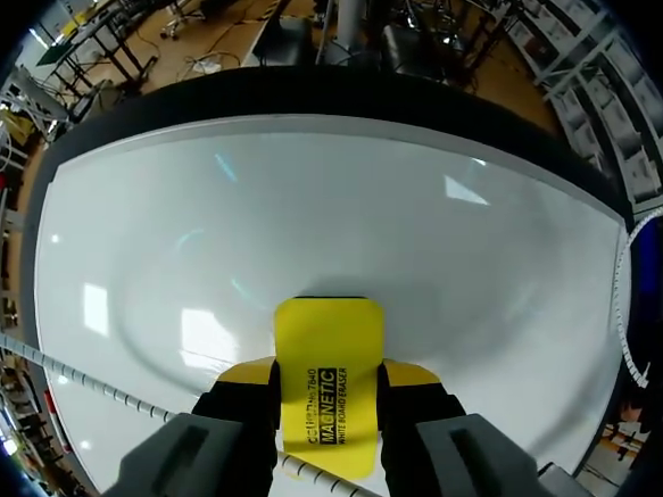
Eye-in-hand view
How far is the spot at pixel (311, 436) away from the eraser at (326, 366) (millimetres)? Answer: 36 millimetres.
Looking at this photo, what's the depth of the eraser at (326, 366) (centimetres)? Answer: 9.1 centimetres.
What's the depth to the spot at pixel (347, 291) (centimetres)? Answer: 13.0 centimetres.
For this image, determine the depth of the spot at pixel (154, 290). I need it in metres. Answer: 0.125 metres.
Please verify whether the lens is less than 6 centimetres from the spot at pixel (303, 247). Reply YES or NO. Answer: NO.
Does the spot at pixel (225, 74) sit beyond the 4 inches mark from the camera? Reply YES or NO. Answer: YES.
